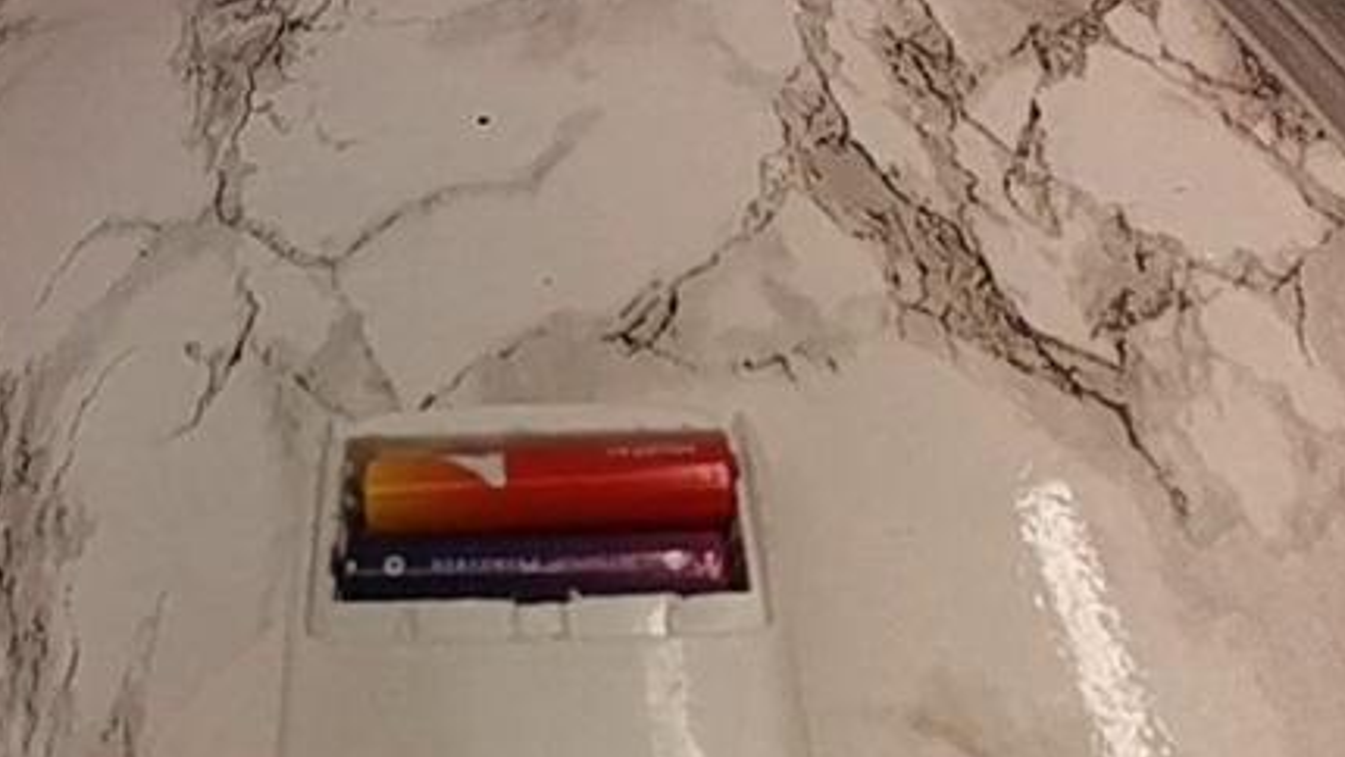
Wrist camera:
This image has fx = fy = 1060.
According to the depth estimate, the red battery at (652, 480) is 4.6 inches from the camera.
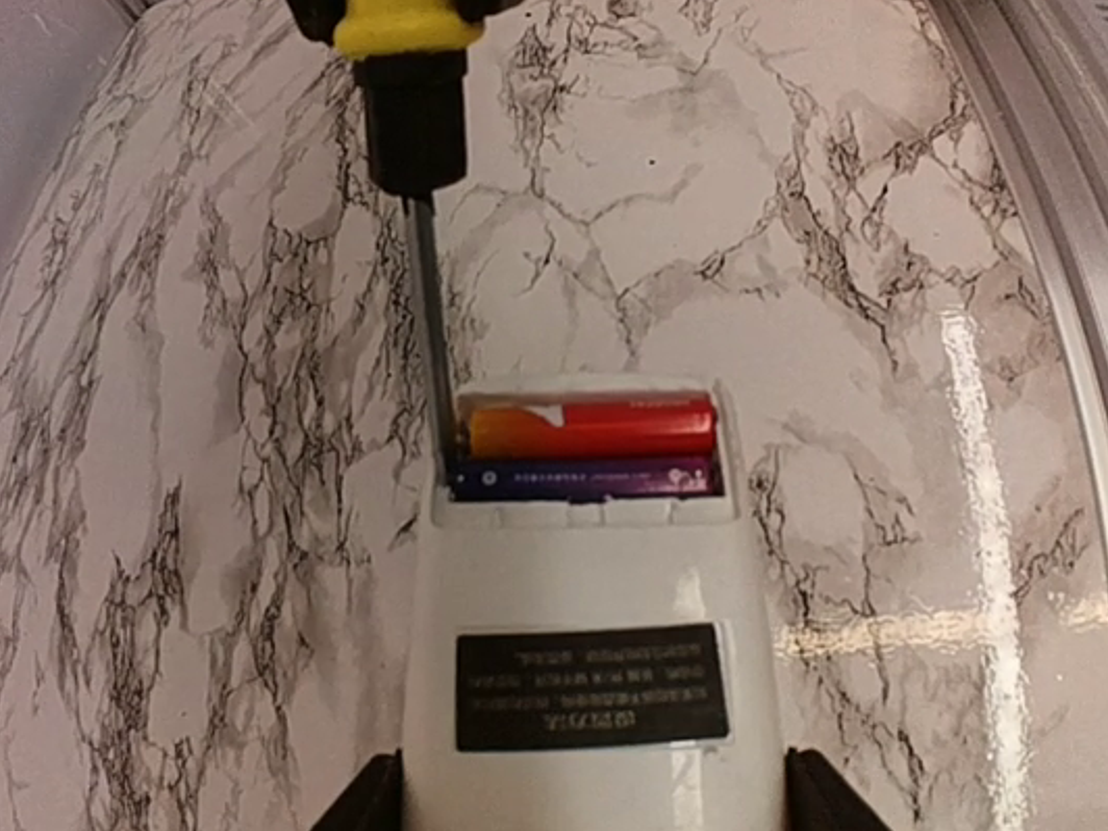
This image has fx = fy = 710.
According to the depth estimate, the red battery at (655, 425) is 4.8 inches from the camera.
